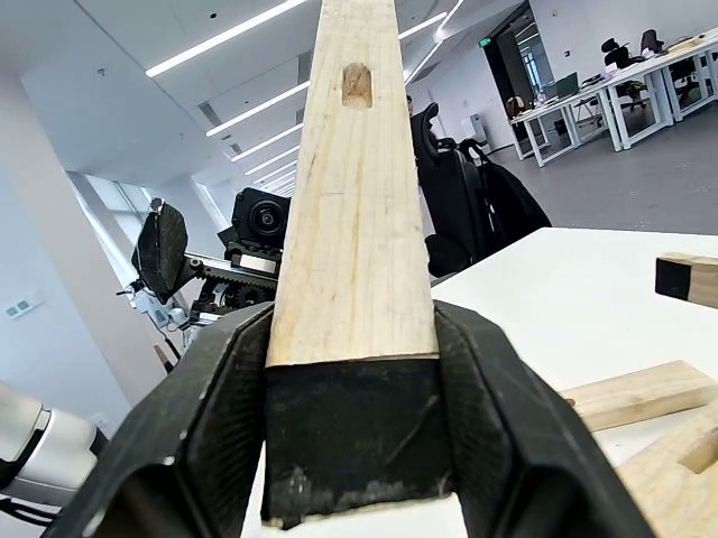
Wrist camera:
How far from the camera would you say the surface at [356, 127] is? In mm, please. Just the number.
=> 107
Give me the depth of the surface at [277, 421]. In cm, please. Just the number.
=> 7.3
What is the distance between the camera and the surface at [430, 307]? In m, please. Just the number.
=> 0.082
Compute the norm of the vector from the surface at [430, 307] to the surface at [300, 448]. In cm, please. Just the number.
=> 4.3
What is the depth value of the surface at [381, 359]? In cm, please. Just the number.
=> 7.6
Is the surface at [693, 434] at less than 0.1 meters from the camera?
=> nope
